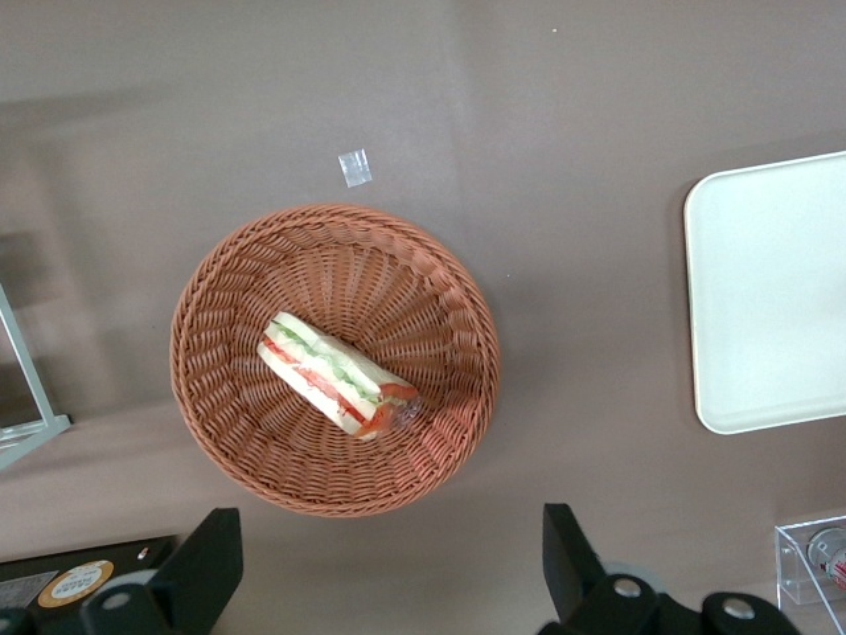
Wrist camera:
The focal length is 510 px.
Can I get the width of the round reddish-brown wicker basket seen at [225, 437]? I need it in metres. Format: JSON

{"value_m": 0.297}

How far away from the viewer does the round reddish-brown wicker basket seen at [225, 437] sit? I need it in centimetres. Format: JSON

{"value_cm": 49.0}

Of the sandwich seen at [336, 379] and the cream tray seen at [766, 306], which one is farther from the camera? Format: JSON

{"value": "cream tray"}

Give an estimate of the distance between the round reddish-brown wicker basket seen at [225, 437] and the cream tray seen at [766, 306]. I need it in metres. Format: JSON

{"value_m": 0.545}

